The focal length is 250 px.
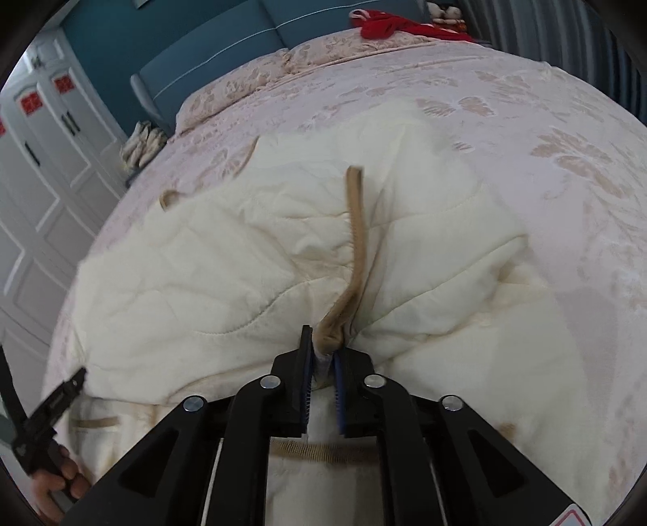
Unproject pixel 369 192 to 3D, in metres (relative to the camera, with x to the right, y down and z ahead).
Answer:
(0.026, -0.047, 0.143)

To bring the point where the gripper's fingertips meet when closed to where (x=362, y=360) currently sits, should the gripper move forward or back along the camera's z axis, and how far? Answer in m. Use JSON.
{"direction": "back", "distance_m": 0.038}

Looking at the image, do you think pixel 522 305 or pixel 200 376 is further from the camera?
pixel 200 376

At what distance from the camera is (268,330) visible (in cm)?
11.7

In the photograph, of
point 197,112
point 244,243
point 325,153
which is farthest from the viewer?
point 197,112

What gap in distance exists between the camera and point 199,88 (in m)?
1.050

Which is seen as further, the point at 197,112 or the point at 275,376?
the point at 197,112

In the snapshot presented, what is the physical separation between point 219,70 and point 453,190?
158.8 centimetres

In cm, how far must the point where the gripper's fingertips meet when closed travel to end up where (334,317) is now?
2.9

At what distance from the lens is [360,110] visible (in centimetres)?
32.9

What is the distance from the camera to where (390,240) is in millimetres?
121

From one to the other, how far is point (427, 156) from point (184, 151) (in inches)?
31.92

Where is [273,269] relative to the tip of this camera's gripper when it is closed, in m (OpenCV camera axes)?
(-0.029, -0.038, 0.002)

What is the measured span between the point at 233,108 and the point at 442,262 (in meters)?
1.103

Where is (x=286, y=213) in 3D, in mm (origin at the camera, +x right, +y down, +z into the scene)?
(-23, -35, 147)

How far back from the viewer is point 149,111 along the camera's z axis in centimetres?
110.5

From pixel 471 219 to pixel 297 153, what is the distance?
18.1cm

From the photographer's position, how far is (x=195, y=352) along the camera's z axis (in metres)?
0.119

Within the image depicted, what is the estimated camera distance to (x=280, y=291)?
123mm

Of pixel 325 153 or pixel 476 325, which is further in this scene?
pixel 325 153

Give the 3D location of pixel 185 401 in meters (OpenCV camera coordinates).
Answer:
(-0.045, 0.041, 0.064)

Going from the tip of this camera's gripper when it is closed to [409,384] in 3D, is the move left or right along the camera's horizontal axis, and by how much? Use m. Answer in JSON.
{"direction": "right", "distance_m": 0.033}

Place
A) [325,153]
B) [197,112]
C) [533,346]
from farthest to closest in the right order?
[197,112], [325,153], [533,346]

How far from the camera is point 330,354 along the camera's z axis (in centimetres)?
10.1

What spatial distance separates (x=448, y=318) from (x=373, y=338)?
0.034 meters

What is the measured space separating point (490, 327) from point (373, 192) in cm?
9.8

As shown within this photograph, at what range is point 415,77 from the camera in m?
0.395
